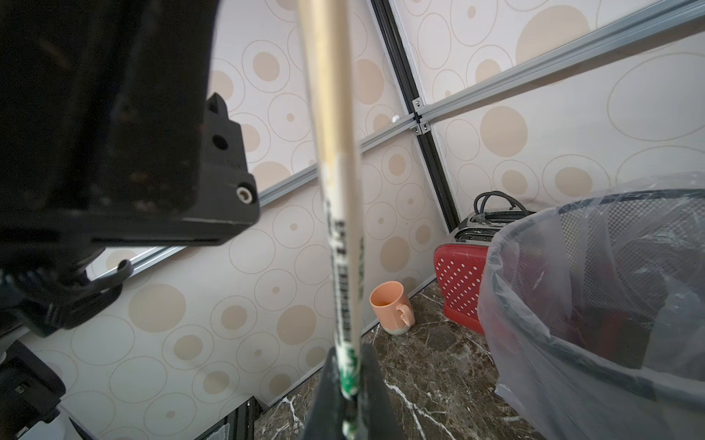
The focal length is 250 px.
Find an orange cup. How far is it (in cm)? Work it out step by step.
Location: (397, 303)
Opposite edges: (377, 316), (409, 300)
Size in the image = sqrt((409 - 377)**2 + (316 - 300)**2) = 36 px
True size ~ 8.4 cm
Depth = focal length * true size / size in the image = 250 * 8.4 / 36 = 58.3 cm
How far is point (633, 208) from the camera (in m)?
0.270
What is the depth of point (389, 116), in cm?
68.6
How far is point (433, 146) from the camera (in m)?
0.715
